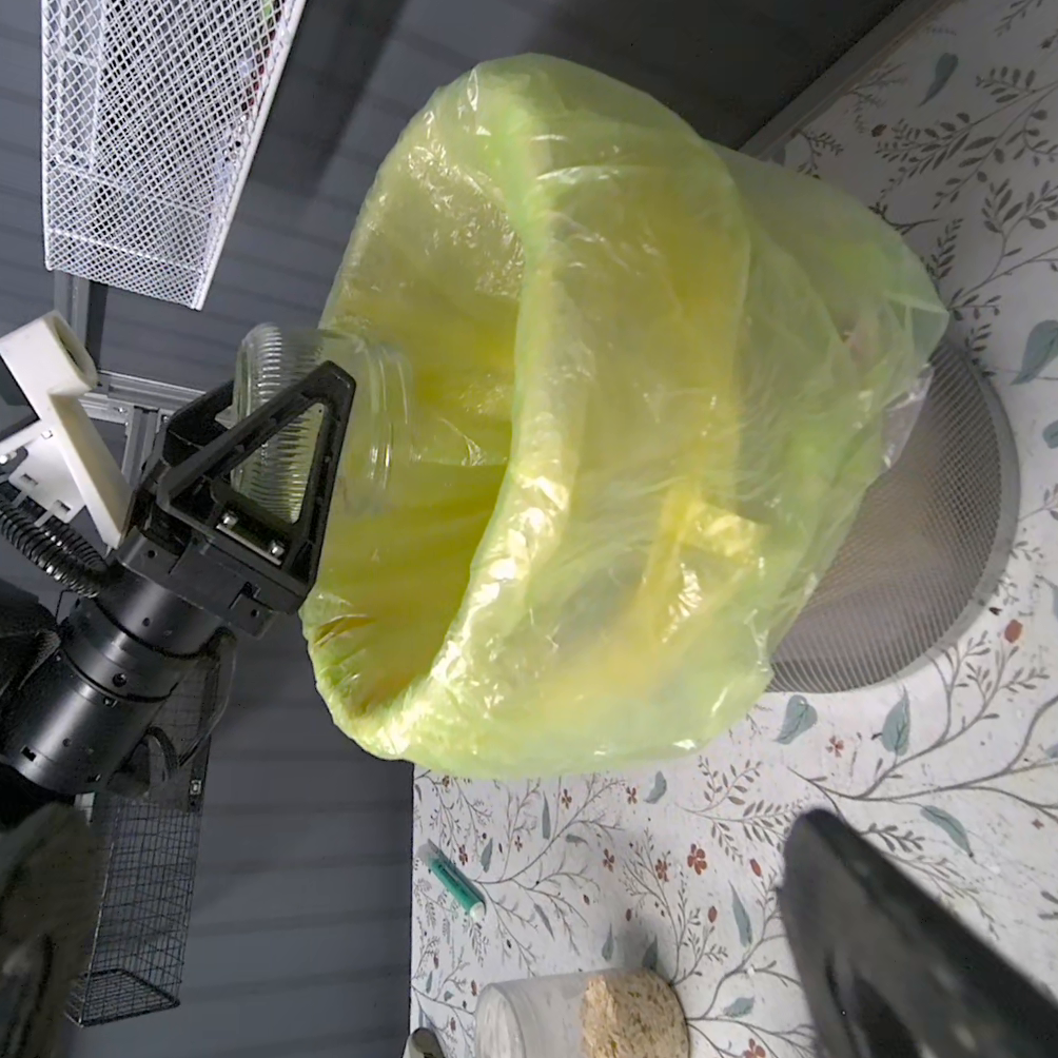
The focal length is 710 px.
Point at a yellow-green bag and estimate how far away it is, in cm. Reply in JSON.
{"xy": [665, 328], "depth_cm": 19.9}
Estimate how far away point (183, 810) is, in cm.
72.0
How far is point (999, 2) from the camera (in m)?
0.38
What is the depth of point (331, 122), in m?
0.54
